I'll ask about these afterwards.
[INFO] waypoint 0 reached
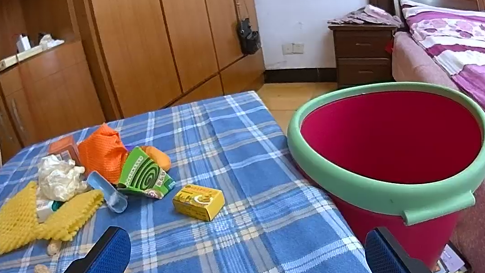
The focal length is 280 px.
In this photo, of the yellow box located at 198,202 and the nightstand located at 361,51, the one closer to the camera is the yellow box.
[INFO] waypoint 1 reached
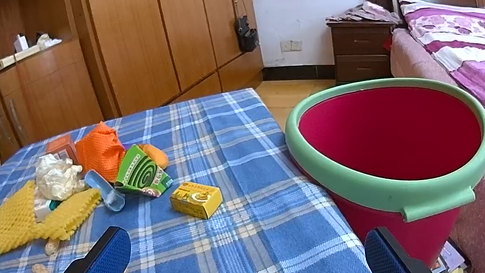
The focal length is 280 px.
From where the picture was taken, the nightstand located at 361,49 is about 168.9 cm away.
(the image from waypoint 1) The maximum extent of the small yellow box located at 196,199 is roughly 4.6 cm.
